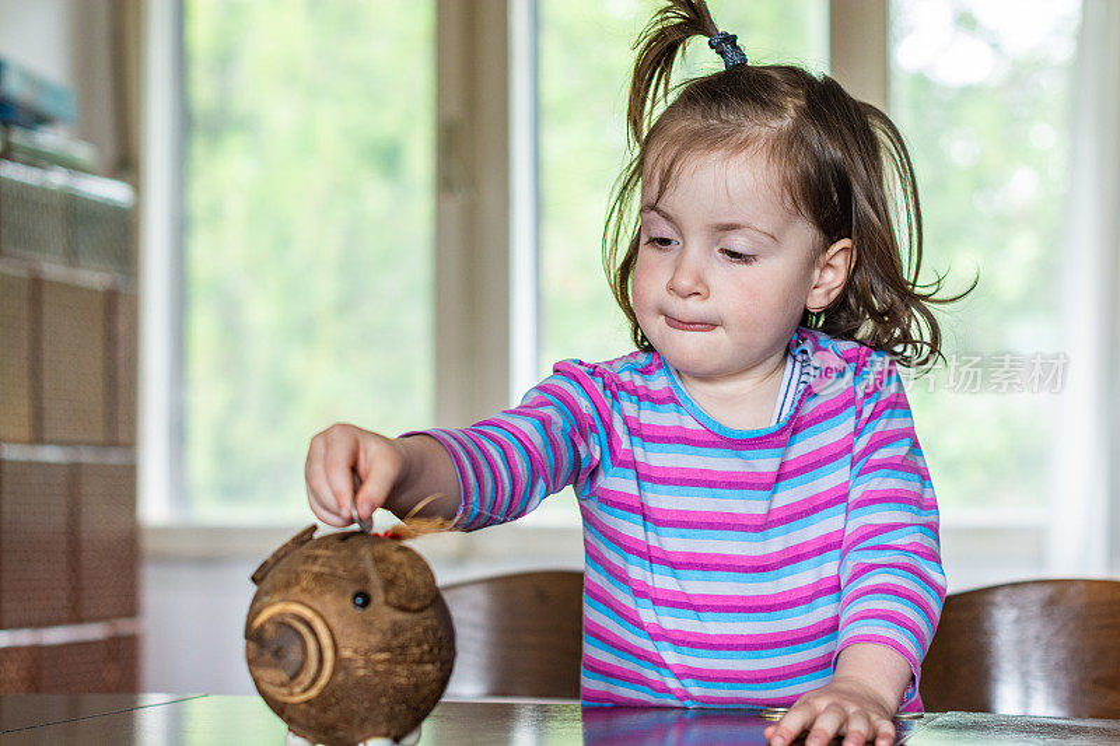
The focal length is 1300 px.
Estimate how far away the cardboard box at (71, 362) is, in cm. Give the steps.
Edges: (75, 286), (74, 443)
True size: about 29.2 cm
Size in the image = sqrt((75 - 74)^2 + (443 - 286)^2) = 157 px
Distance = focal length * true size / size in the image = 1300 * 29.2 / 157 = 241.8 cm
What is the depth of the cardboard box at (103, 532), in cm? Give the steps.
Edges: (108, 465), (106, 620)
True size: about 30.1 cm
Size in the image = sqrt((108 - 106)^2 + (620 - 465)^2) = 155 px
Distance = focal length * true size / size in the image = 1300 * 30.1 / 155 = 252.5 cm
